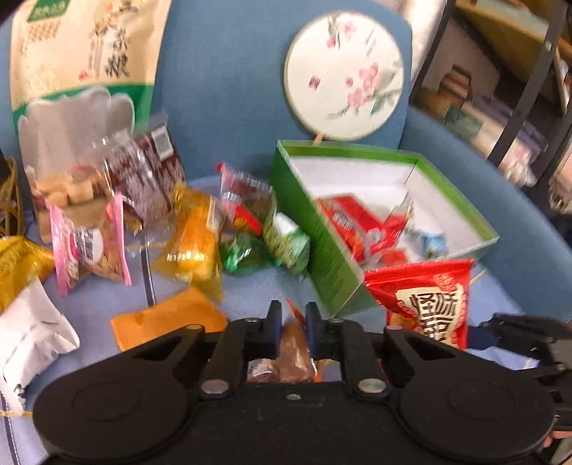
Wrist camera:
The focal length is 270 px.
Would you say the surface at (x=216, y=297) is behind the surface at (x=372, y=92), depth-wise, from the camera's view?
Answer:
No
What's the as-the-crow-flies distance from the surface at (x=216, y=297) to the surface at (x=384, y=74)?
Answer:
Approximately 386 mm
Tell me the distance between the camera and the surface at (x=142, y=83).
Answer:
Approximately 196 mm
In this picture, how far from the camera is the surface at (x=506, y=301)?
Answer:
Approximately 311 mm
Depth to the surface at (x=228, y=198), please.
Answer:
Approximately 262 mm
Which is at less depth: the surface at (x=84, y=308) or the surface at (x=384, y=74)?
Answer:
The surface at (x=84, y=308)
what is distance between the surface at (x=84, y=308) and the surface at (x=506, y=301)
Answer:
Approximately 528 mm
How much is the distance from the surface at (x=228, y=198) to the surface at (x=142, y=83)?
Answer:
Approximately 154 mm
